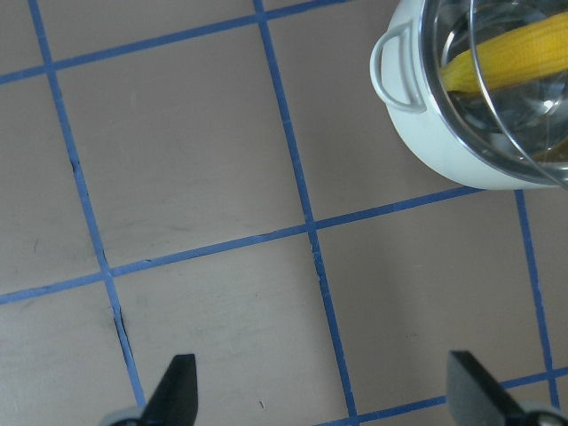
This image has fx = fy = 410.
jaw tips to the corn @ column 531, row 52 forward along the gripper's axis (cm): 23.3
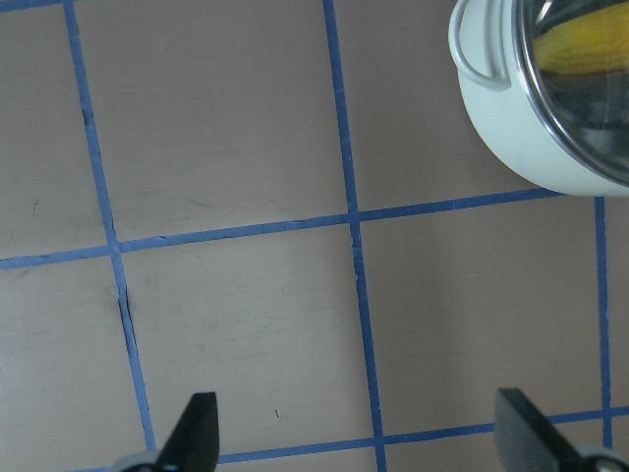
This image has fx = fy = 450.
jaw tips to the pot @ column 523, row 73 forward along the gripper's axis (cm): 15.1
